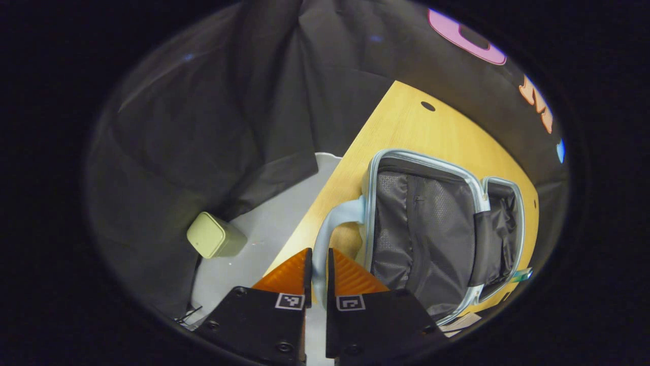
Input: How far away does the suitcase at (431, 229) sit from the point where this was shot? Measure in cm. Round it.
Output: 19
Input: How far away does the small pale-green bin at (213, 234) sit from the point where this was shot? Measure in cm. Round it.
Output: 55
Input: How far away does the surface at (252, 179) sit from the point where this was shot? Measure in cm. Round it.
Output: 77
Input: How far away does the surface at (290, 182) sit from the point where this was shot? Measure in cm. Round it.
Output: 100
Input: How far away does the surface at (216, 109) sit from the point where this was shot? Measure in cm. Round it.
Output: 37
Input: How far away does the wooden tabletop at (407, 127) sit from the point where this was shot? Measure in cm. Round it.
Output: 34
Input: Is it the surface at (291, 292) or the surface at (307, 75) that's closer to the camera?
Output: surface at (291, 292)
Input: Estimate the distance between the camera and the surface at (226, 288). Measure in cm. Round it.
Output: 70
